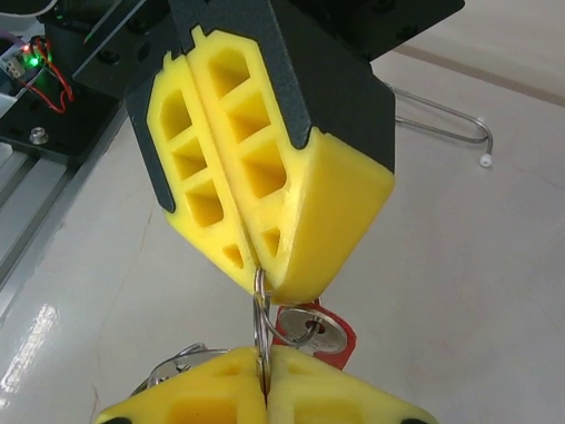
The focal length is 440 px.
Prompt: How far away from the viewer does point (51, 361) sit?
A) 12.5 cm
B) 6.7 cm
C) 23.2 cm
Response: C

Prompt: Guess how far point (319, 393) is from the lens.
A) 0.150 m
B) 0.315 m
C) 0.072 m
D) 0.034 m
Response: C

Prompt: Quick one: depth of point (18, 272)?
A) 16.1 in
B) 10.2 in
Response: B

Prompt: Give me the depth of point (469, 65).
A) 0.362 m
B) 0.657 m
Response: B

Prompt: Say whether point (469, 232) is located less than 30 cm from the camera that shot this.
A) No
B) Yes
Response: A

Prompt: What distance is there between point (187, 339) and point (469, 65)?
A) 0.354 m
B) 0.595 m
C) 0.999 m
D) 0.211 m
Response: B

